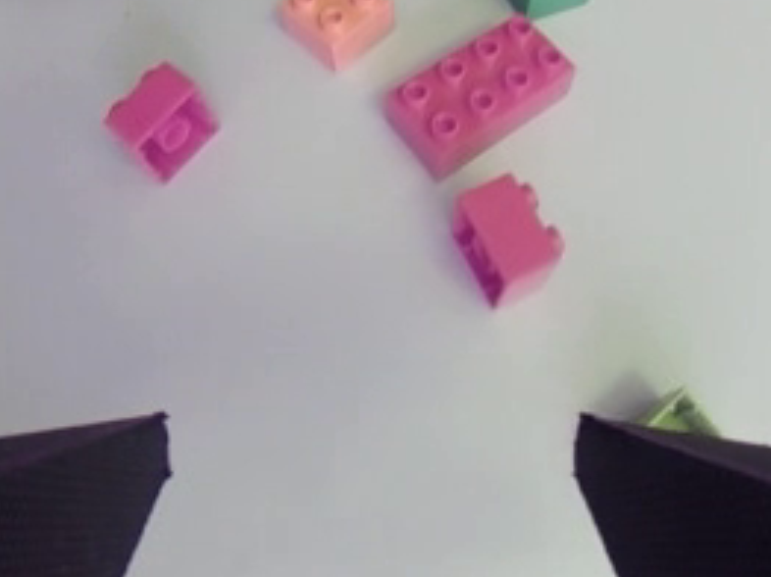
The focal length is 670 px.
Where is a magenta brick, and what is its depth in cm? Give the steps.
Position in the image: (460, 104)
Endpoints: (453, 51), (508, 135)
Size in pixels = sqrt((508 - 453)**2 + (135 - 51)**2) = 100 px
Real size ~ 3.5 cm
Depth = focal length * real size / size in pixels = 670 * 3.5 / 100 = 23.4 cm
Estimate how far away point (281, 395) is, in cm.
21.4
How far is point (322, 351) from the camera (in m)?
0.218
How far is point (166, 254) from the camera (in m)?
0.232
